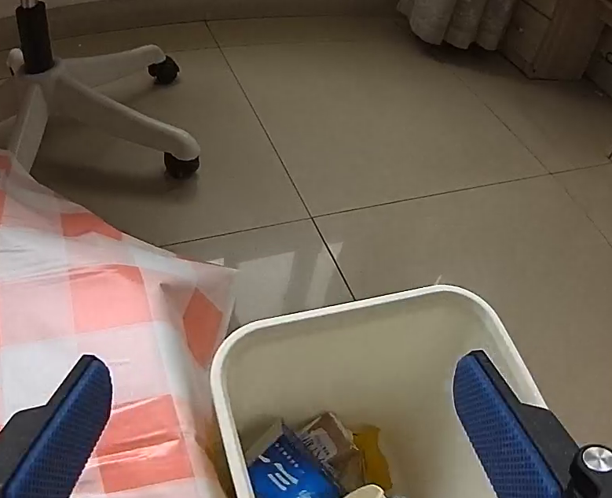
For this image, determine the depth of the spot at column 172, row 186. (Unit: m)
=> 0.777 m.
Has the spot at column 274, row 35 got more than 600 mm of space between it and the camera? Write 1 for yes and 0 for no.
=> 1
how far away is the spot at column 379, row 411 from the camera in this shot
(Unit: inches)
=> 19.5 in.
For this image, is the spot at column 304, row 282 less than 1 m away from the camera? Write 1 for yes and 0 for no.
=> 1
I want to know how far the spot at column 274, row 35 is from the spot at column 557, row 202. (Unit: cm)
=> 81.9 cm.
